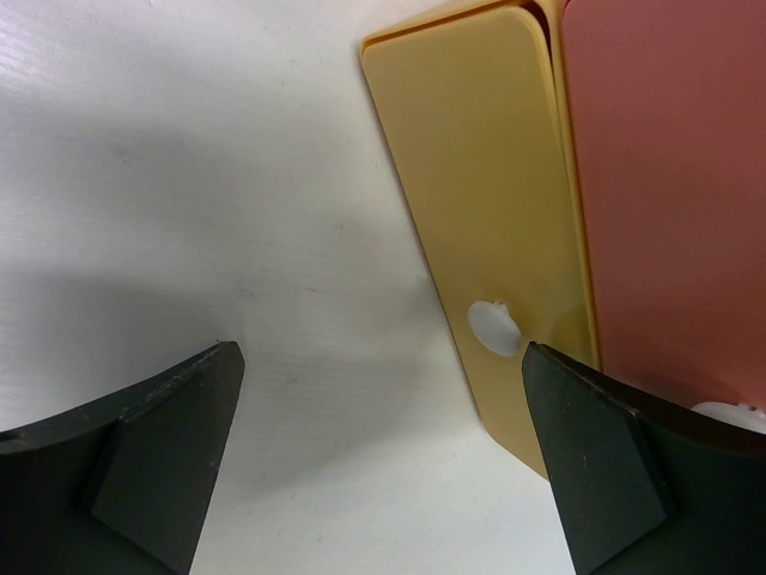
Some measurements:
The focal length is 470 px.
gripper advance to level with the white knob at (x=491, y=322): 0.9cm
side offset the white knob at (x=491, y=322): Right 3.6cm
